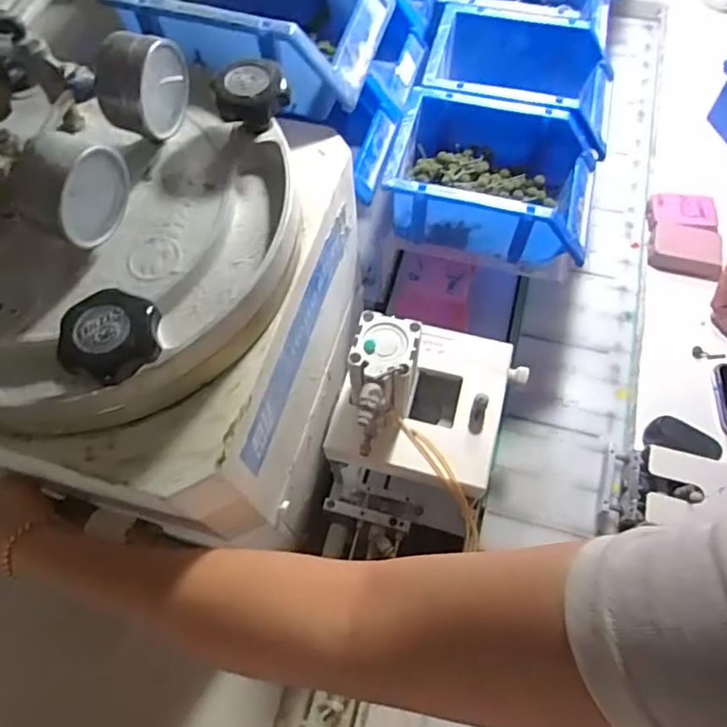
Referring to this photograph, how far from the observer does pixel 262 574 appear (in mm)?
313

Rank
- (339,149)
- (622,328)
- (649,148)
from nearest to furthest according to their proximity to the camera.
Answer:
(339,149)
(622,328)
(649,148)

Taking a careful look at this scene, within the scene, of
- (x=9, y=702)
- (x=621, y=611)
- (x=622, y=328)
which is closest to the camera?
(x=621, y=611)

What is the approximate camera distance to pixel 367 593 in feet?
0.960

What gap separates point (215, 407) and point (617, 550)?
8.13 inches

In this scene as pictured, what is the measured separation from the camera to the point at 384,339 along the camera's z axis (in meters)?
0.392

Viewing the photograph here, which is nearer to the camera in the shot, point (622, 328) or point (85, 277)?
point (85, 277)

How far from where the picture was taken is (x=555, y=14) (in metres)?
0.536

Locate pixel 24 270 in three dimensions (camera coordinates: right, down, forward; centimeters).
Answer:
(-18.7, -5.1, 30.9)

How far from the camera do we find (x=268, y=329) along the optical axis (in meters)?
0.330

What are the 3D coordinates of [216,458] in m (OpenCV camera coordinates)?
(-0.078, 0.050, 0.295)

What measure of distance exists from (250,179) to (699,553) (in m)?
0.298

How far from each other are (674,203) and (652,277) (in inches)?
3.60

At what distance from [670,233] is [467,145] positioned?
26.8 centimetres

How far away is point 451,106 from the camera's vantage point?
49.8cm

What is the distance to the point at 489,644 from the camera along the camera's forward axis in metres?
0.227

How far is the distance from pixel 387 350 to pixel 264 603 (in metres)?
0.178

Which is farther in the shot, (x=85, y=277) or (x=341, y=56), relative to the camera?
(x=341, y=56)

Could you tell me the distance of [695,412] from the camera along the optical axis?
0.565 metres

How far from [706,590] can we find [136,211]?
0.323 m

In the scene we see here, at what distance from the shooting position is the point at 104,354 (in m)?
0.244

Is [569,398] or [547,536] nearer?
[547,536]

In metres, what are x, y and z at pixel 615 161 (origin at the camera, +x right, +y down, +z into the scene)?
(0.306, -0.246, 0.684)
